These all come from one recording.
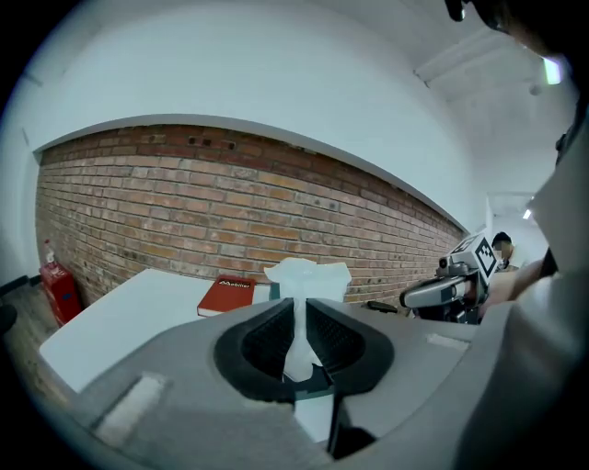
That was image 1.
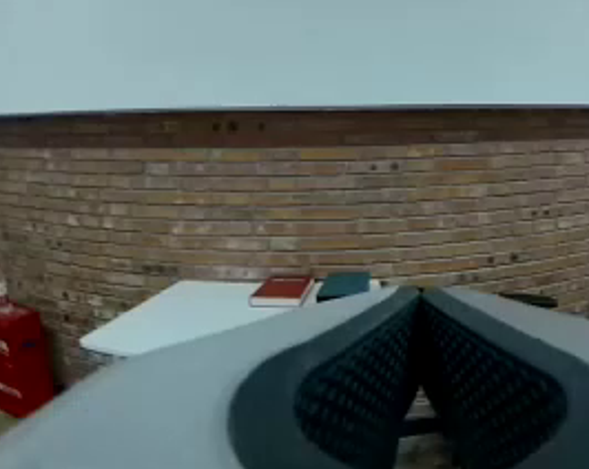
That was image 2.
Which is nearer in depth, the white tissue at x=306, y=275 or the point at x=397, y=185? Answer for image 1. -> The closer one is the white tissue at x=306, y=275.
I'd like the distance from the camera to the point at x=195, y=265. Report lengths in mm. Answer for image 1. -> Looks like 557 mm.
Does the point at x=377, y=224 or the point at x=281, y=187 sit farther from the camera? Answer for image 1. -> The point at x=377, y=224 is deeper.
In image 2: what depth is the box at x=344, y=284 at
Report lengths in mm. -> About 1143 mm.
